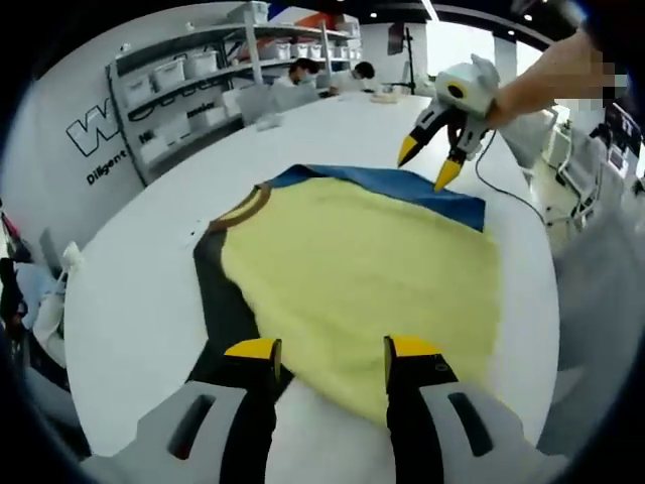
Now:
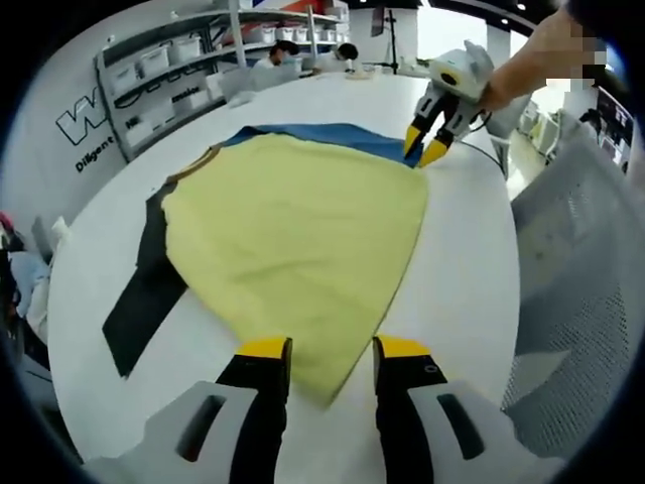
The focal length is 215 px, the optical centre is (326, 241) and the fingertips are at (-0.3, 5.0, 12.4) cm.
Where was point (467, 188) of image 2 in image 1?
[512, 239]
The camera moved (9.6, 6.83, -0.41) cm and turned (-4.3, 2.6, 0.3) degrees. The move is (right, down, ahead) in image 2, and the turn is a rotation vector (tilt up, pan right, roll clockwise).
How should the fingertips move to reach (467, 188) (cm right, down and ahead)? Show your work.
Match in image 1: (512, 239)
Lens distortion: too large to triangulate
Depth by eye ≈ 24.0 cm
Right of the camera ≈ 19.1 cm
Down from the camera ≈ -7.3 cm
From the fingertips = (right, down, depth) - fingertips = (19.1, -7.3, 24.0) - (-0.3, 5.0, 12.4) = (19.4, -12.3, 11.6) cm
Would closing now pinch that exact spot? no
